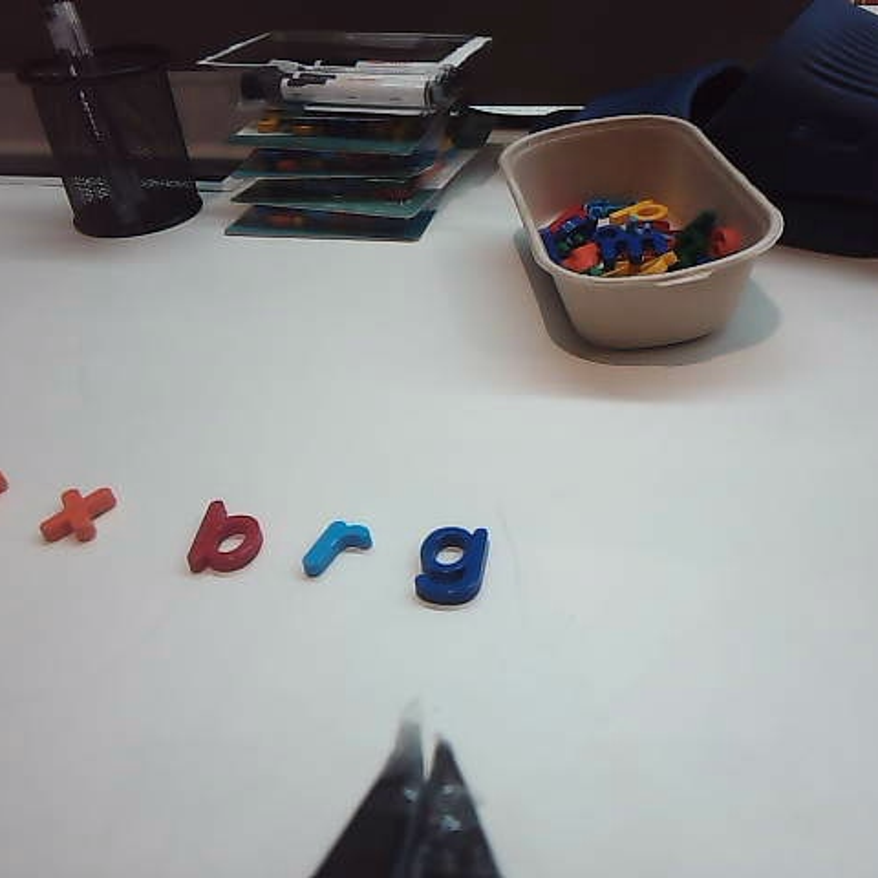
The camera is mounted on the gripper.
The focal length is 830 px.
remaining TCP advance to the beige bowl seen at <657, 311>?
28.7 cm

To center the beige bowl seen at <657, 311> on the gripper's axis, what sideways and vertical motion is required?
right by 7.3 cm / down by 6.6 cm

